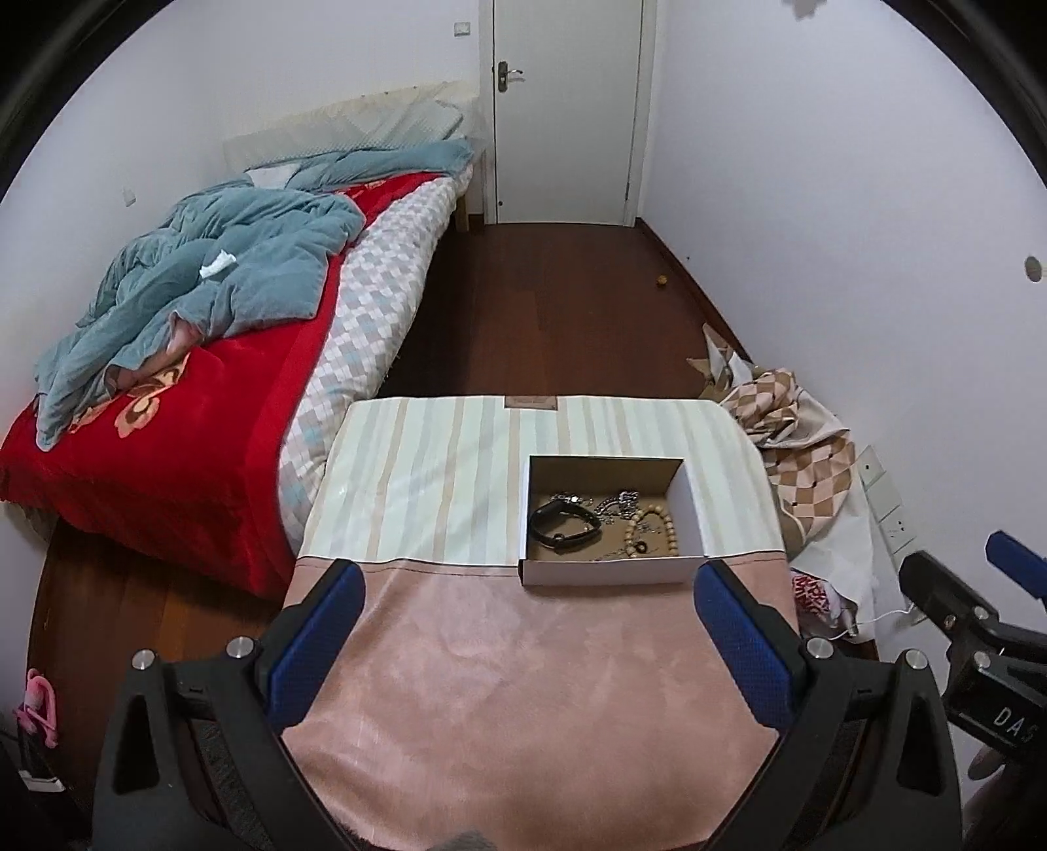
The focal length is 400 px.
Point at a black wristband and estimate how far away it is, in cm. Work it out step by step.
Location: (557, 542)
Opposite edges: (551, 549), (577, 503)
Apparent size = √((577 − 551)² + (549 − 503)²) = 53 px
True size ≈ 6.0 cm
Depth = focal length × true size ÷ apparent size = 400 × 6.0 ÷ 53 = 45.3 cm
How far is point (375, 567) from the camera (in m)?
0.40
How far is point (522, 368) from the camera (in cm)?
130.1
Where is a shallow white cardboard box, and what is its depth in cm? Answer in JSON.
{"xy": [620, 571], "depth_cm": 36.5}
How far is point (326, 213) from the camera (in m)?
0.81
